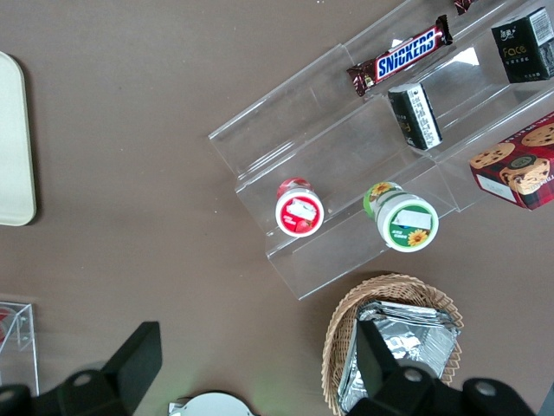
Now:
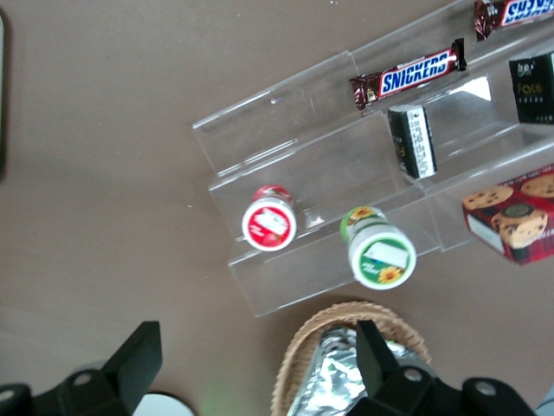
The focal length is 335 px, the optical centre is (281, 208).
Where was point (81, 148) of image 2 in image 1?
[109, 175]
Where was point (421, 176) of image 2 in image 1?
[429, 146]
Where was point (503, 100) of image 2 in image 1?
[491, 65]
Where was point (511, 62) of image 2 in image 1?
[493, 30]
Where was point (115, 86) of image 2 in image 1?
[131, 112]
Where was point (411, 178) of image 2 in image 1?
[419, 151]
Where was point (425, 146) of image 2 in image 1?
[428, 119]
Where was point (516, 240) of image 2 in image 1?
[525, 187]
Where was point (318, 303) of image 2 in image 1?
[349, 282]
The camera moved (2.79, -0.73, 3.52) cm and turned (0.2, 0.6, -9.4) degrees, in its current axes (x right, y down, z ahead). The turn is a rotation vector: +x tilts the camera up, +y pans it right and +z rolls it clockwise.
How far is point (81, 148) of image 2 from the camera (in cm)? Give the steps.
In image 1: (109, 175)
Lens distortion: small
Corrected for the turn = (109, 175) rotated by (-0.2, -0.6, 9.4) degrees = (112, 148)
Disparity in x = 112 - 81 = 31 px
Pixels from centre = 112 - 281 = -169 px
Depth = (focal length · move right - pixels from centre · move ahead) / disparity = (335 · 2.79 - (-169) · 3.52) / 31 = (934.65 - (-594.88)) / 31 = 1529.53 / 31 = 49.3 cm
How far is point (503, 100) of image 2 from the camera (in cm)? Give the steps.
In image 1: (491, 65)
Lens distortion: small
Corrected for the turn = (491, 65) rotated by (-0.2, -0.6, 9.4) degrees = (506, 103)
Disparity in x = 506 - 503 = 3 px, too small to triangulate
Depth by eye ≈ 44.5 cm
